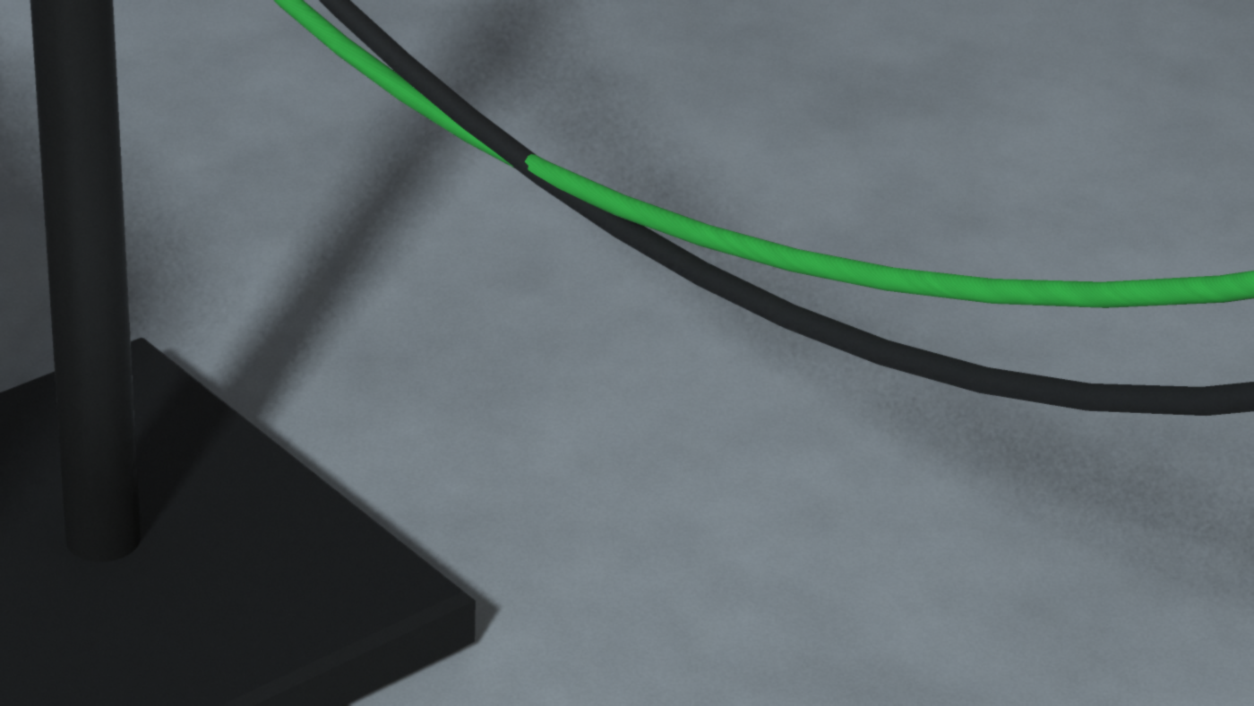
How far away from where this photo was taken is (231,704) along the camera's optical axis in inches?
26.66

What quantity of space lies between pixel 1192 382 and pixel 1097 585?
8.8 cm

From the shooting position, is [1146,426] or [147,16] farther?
[147,16]

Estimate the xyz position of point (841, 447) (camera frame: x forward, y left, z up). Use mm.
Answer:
(785, -50, -22)

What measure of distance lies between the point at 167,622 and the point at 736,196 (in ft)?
0.78

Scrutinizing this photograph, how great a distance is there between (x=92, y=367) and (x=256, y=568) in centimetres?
5.9

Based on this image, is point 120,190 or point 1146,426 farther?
point 1146,426

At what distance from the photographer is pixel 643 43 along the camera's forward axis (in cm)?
94.4

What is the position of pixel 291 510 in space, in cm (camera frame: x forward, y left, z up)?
(73.1, 7.2, -3.4)

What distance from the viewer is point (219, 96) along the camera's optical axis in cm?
91.0

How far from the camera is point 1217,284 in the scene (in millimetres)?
432

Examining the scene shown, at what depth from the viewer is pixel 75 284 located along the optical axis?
675 mm

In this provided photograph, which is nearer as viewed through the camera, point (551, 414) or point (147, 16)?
point (551, 414)

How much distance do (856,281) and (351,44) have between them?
12.6 centimetres

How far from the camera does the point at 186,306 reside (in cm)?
82.4

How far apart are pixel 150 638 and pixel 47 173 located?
0.325 feet

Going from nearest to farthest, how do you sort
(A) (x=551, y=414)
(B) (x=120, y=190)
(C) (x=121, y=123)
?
(B) (x=120, y=190) < (A) (x=551, y=414) < (C) (x=121, y=123)

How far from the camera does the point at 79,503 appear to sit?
0.71 meters

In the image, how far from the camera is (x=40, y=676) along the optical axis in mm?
681

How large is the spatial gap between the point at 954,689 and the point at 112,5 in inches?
8.87

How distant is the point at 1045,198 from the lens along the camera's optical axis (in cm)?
88.2

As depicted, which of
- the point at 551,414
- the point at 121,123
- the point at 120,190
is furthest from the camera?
the point at 121,123

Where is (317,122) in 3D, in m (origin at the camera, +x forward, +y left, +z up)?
(0.901, 0.082, 0.061)
